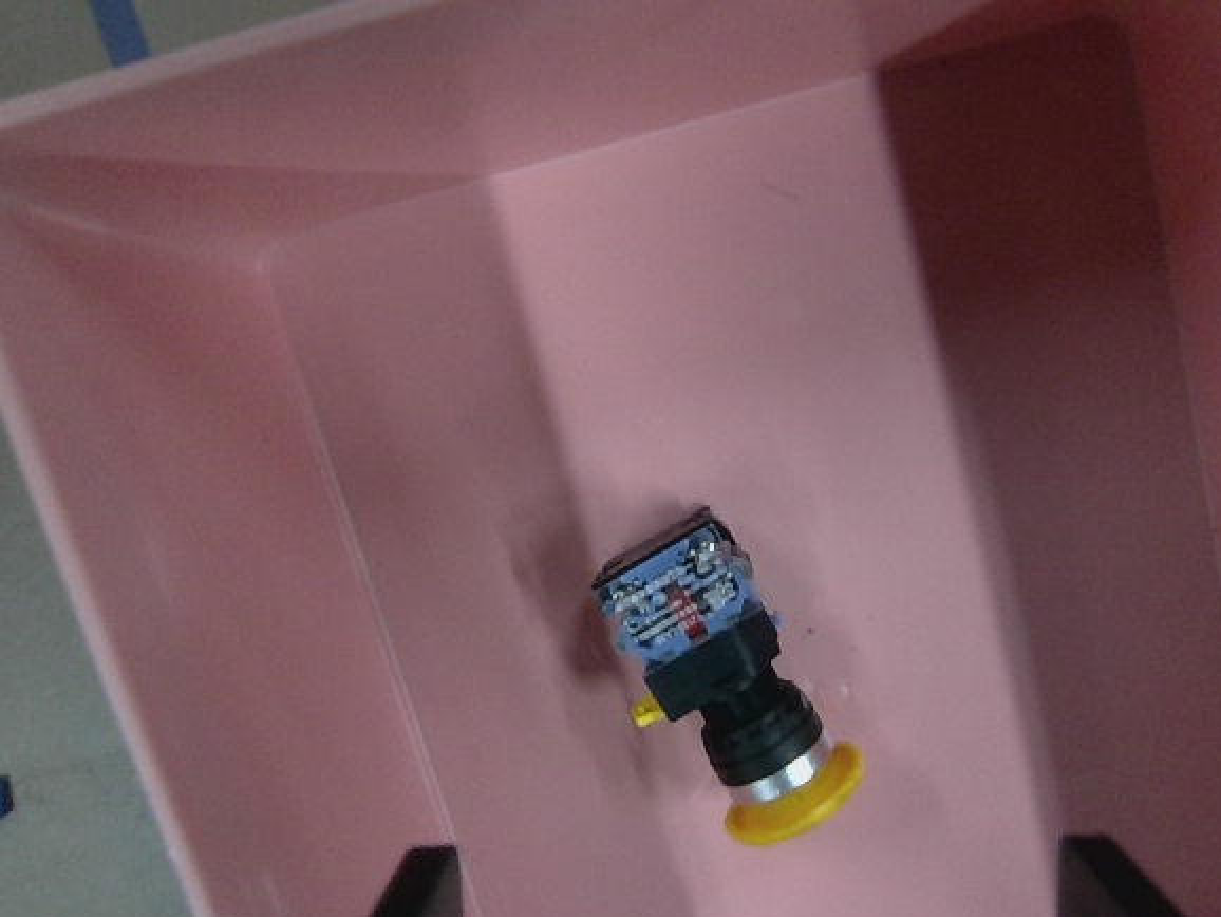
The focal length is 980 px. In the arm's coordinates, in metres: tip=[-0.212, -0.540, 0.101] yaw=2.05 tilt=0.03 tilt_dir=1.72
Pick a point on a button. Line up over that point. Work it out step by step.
Button: at (721, 675)
Where the gripper would land: (724, 718)
Error right in the picture: about -0.001 m
Error up in the picture: about 0.012 m
Picture right, in the arm's axes = (cos(yaw), sin(yaw)) = (cos(2.05), sin(2.05)) = (-0.461, 0.887)
Picture up, in the arm's axes = (-sin(yaw), cos(yaw)) = (-0.887, -0.461)
Move = error right * picture right + error up * picture up = -0.001 * (-0.461, 0.887) + 0.012 * (-0.887, -0.461) = (-0.010, -0.006) m
Target = tip + move = (-0.212, -0.540) + (-0.010, -0.006) = (-0.222, -0.546) m
Distance to move = sqrt((-0.010)^2 + (-0.006)^2) = 0.012 m
Already lined up (within 0.02 m)? 0.012 < 0.02, so yes
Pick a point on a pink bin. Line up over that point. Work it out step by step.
Pink bin: at (315, 531)
Where the gripper would land: (724, 718)
Error right in the picture: about -0.098 m
Error up in the picture: about 0.046 m
Picture right, in the arm's axes = (cos(yaw), sin(yaw)) = (cos(2.05), sin(2.05)) = (-0.461, 0.887)
Picture up, in the arm's axes = (-sin(yaw), cos(yaw)) = (-0.887, -0.461)
Move = error right * picture right + error up * picture up = -0.098 * (-0.461, 0.887) + 0.046 * (-0.887, -0.461) = (0.004, -0.108) m
Target = tip + move = (-0.212, -0.540) + (0.004, -0.108) = (-0.208, -0.648) m
Distance to move = sqrt(0.004^2 + (-0.108)^2) = 0.108 m
Already lined up (within 0.02 m)? 0.108 >= 0.02, so no
